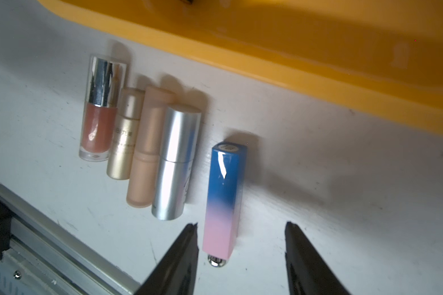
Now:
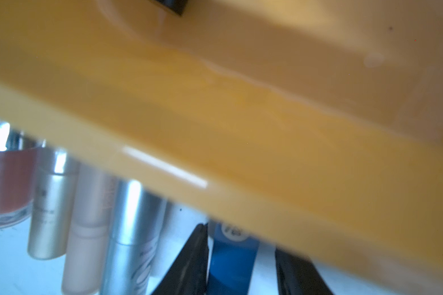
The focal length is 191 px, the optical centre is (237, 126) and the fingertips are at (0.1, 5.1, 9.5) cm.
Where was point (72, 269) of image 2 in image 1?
[135, 183]
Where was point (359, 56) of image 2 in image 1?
[316, 15]
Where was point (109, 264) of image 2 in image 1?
[158, 177]
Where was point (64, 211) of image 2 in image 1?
[130, 145]
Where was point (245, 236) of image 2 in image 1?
[236, 149]
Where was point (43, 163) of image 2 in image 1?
[120, 112]
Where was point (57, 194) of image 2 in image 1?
[127, 132]
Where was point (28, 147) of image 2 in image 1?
[112, 104]
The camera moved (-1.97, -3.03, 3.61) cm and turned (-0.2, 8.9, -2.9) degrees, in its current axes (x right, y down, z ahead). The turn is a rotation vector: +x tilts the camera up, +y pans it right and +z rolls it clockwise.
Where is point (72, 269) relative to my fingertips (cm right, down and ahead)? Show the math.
Same point in image 1: (135, 183)
Lens distortion: small
With the camera's turn undone = (135, 183) rotated by (0.2, -8.9, 2.9) degrees = (90, 182)
Shift in y = 182 - 269 = -87 px
Pixels from centre = 182 - 126 = 56 px
Depth = (focal length × move down - pixels from centre × move ahead) / shift = (191 × (-3.03) - 56 × 3.61) / (-87) = (-578.73 - 202.16) / (-87) = -780.89 / (-87) = 9.0 cm
Right of the camera ≈ -7.8 cm
Down from the camera ≈ 6.3 cm
Offset = (right, down, depth) - fingertips = (-7.8, 6.3, 9.0) - (0.1, 5.1, 9.5) = (-7.9, 1.2, -0.5) cm
Between the fingers? no
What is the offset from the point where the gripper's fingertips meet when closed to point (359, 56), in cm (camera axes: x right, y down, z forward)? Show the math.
Same point in image 1: (316, 15)
Lens distortion: small
With the camera's turn undone = (316, 15) rotated by (0.2, -8.9, 2.9) degrees = (288, 23)
Shift in x = 288 - 359 = -71 px
Pixels from centre = 288 - 237 = 51 px
Depth = (focal length × move right - pixels from centre × move ahead) / shift = (191 × (-1.97) - 51 × 3.61) / (-71) = (-376.27 - 184.11) / (-71) = -560.38 / (-71) = 7.9 cm
Right of the camera ≈ 5.0 cm
Down from the camera ≈ -2.7 cm
Offset = (right, down, depth) - fingertips = (5.0, -2.7, 7.9) - (0.1, 5.1, 9.5) = (4.9, -7.8, -1.6) cm
Between the fingers? no
